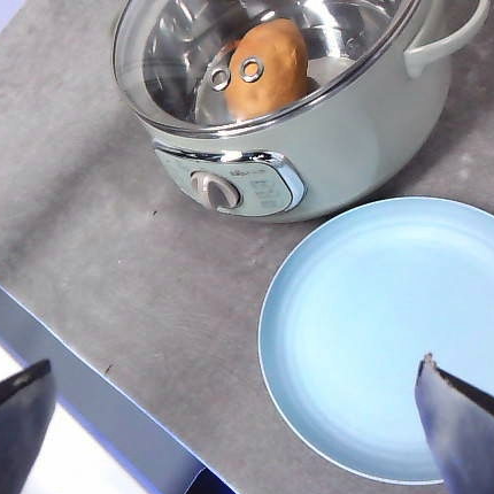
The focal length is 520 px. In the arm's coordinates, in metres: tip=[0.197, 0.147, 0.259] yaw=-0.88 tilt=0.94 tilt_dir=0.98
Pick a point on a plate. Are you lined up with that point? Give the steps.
Plate: pixel (413, 333)
Going straight down, the gripper lands at: (370, 493)
Gap right in the image ~ 0.043 m
Gap up in the image ~ 0.101 m
Image right, in the arm's axes = (cos(yaw), sin(yaw)) = (cos(-0.88), sin(-0.88)) = (0.637, -0.771)
Image up, in the arm's axes = (-sin(yaw), cos(yaw)) = (0.771, 0.637)
Move = gap right * image right + gap up * image up = 0.043 * (0.637, -0.771) + 0.101 * (0.771, 0.637) = (0.105, 0.031) m
New position = tip + move = (0.197, 0.147) + (0.105, 0.031) = (0.302, 0.178) m
Distance to move = sqrt(0.105**2 + 0.031**2) = 0.109 m
Lined up (within 0.02 m)? 0.109 >= 0.02, so no
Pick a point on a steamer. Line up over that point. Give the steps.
Steamer: pixel (299, 139)
Going straight down, the gripper lands at: (370, 493)
Gap right in the image ~ -0.005 m
Gap up in the image ~ 0.199 m
Image right, in the arm's axes = (cos(yaw), sin(yaw)) = (cos(-0.88), sin(-0.88)) = (0.637, -0.771)
Image up, in the arm's axes = (-sin(yaw), cos(yaw)) = (0.771, 0.637)
Move = gap right * image right + gap up * image up = -0.005 * (0.637, -0.771) + 0.199 * (0.771, 0.637) = (0.150, 0.131) m
New position = tip + move = (0.197, 0.147) + (0.150, 0.131) = (0.347, 0.278) m
Distance to move = sqrt(0.150**2 + 0.131**2) = 0.199 m
Lined up to begin with (within 0.02 m)? 0.199 >= 0.02, so no
